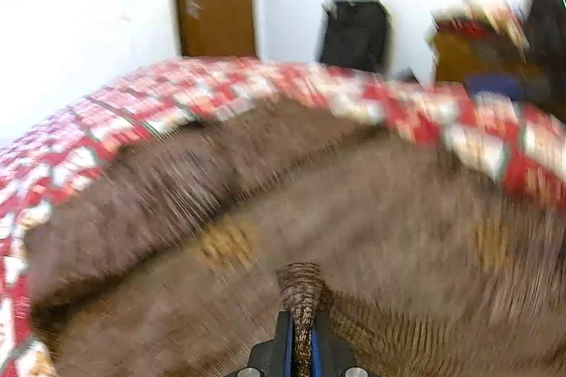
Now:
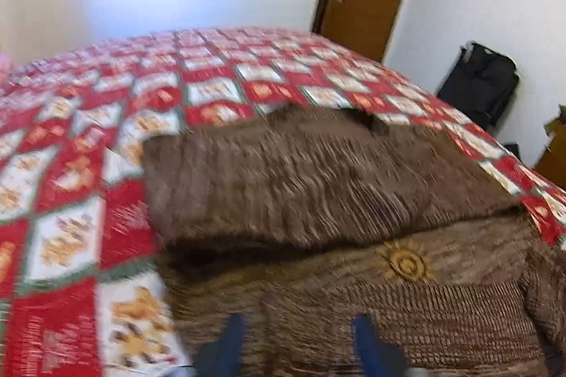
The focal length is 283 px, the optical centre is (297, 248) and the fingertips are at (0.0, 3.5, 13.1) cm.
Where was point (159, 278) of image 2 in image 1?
[39, 340]
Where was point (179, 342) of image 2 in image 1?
out of view
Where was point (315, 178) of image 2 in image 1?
[135, 206]
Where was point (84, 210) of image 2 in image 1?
[1, 312]
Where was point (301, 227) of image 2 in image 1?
[118, 255]
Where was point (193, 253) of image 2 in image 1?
[51, 311]
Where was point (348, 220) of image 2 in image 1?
[162, 228]
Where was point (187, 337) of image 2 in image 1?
[62, 376]
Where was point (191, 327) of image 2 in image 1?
[62, 367]
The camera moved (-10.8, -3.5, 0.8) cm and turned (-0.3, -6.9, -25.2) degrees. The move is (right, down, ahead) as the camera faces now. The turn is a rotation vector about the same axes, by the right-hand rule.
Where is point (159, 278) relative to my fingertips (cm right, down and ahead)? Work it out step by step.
Match in image 1: (39, 340)
Lens distortion: too large to triangulate
Estimated depth ≈ 15.3 cm
Right of the camera ≈ -8.3 cm
Down from the camera ≈ 1.8 cm
Offset = (right, down, depth) - fingertips = (-8.3, 1.8, 15.3) - (0.0, 3.5, 13.1) = (-8.3, -1.7, 2.2) cm
Between the fingers? no
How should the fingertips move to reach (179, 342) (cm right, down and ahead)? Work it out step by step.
Match in image 1: out of view, so can't triangulate
Estimated depth ≈ 13.9 cm
Right of the camera ≈ -6.5 cm
Down from the camera ≈ 5.2 cm
Offset = (right, down, depth) - fingertips = (-6.5, 5.2, 13.9) - (0.0, 3.5, 13.1) = (-6.5, 1.7, 0.8) cm
Between the fingers? no
